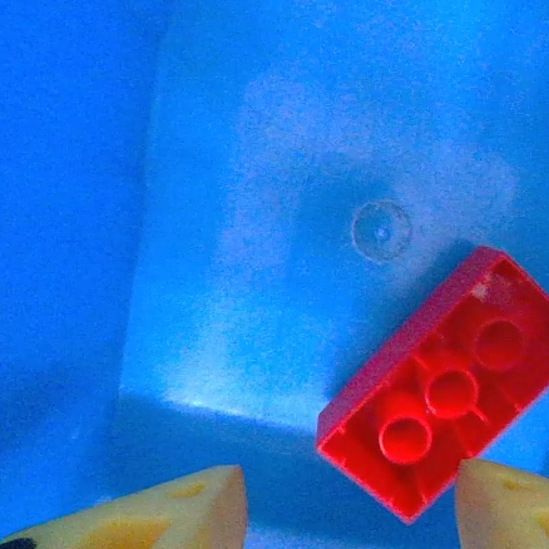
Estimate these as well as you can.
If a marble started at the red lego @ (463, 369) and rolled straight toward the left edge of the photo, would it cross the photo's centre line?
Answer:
Yes
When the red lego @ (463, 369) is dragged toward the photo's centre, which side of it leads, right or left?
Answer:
Left
